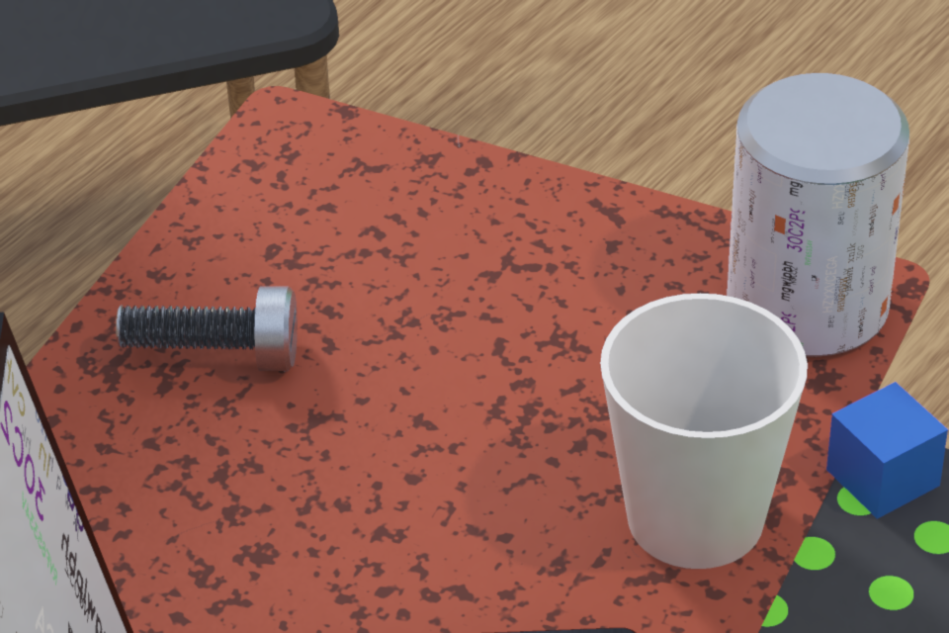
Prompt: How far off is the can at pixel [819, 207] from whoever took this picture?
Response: roughly 44.1 inches

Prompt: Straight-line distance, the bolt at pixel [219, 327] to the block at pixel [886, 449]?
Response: roughly 11.8 inches

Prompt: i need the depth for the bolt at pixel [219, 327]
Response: roughly 46.2 inches

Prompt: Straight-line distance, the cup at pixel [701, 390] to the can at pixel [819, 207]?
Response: roughly 3.7 inches

